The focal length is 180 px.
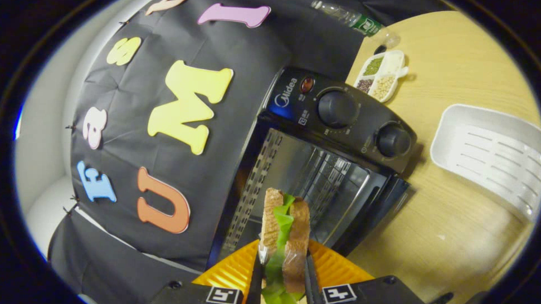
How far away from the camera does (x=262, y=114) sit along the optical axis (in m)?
0.14

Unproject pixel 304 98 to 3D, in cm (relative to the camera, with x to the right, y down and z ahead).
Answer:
(2.6, -4.8, 13.4)

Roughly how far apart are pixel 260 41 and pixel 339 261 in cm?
71.4

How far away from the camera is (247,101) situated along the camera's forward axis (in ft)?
1.94

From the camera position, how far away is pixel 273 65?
22.14 inches

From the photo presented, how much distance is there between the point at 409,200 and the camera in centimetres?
15.1

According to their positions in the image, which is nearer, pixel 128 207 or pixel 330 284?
pixel 330 284

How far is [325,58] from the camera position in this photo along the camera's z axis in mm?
556

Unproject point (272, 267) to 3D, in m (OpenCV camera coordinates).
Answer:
(0.000, 0.085, 0.094)

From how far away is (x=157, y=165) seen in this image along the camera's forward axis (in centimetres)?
64.8

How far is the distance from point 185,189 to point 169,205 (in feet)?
0.47

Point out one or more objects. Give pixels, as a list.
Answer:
- empty white tray [495, 151]
- plastic bottle [353, 18]

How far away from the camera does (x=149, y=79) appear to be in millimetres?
580

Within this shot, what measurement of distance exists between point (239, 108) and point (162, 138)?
13.39 inches

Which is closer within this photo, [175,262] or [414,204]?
[414,204]

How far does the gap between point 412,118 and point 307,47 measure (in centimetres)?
52.0

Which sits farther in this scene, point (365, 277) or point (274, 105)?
point (274, 105)

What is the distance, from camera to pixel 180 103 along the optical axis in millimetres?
600
